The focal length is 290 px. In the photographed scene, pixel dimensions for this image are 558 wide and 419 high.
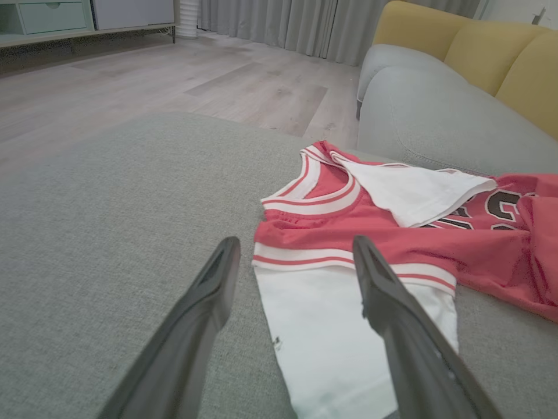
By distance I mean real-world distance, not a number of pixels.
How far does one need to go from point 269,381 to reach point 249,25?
3.970 meters

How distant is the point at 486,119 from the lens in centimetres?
72.5

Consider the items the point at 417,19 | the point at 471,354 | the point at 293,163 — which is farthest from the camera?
the point at 417,19

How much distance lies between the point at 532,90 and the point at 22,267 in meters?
1.562

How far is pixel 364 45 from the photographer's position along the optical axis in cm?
316.2

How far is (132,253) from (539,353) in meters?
0.293

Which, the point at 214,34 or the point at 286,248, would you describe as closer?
the point at 286,248

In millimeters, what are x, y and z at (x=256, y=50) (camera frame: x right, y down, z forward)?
(-227, -1641, 2990)

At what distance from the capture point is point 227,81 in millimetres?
1920

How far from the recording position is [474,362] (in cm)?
16.5

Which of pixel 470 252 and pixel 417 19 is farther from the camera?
pixel 417 19

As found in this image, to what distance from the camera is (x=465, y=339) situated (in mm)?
176

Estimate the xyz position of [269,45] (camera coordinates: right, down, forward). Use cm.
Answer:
(-10.7, -191.1, 337.3)

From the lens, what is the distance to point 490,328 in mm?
184

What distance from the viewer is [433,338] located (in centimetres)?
6.2

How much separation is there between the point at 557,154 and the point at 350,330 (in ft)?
2.623

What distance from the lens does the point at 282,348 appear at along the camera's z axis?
0.163 m
